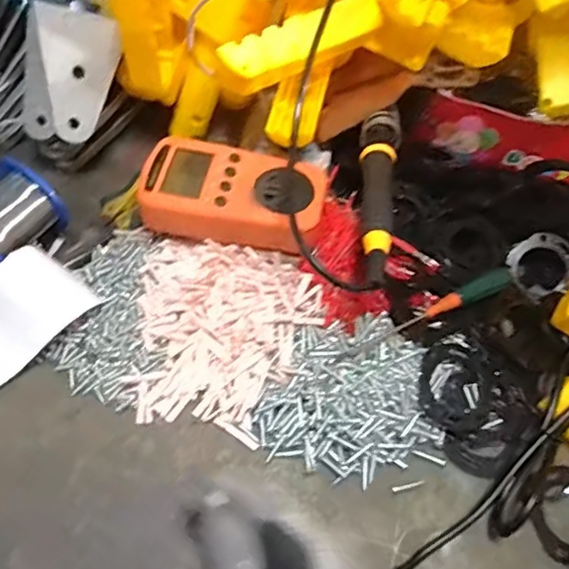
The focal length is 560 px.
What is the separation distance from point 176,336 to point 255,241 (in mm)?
86

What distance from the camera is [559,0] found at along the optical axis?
387 mm

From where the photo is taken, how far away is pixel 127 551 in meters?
0.328

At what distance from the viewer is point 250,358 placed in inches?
14.88

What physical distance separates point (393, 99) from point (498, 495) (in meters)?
0.286

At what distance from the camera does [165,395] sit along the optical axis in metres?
0.371

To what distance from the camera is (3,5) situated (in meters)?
0.407

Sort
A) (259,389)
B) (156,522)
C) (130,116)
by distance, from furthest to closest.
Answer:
(130,116)
(259,389)
(156,522)

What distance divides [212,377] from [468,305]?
18.7 cm

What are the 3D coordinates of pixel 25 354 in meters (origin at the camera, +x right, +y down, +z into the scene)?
(-0.171, 0.046, 0.366)

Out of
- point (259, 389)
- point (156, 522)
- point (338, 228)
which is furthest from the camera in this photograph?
point (338, 228)

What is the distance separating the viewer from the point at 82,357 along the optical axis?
0.378 m

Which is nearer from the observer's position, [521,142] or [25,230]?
[25,230]

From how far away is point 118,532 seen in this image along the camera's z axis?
0.334 m

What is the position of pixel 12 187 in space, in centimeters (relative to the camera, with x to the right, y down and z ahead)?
(-19.2, -6.8, 39.0)

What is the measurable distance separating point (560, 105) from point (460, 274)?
0.167m

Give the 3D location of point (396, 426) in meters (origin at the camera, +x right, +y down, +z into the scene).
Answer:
(0.074, 0.094, 0.368)

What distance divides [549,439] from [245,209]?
0.245 meters

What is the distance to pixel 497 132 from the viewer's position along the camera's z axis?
0.433 m

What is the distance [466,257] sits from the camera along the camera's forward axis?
1.406 ft

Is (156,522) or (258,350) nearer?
(156,522)

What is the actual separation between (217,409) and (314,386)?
2.60 inches

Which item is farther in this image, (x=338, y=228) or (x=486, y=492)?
(x=338, y=228)
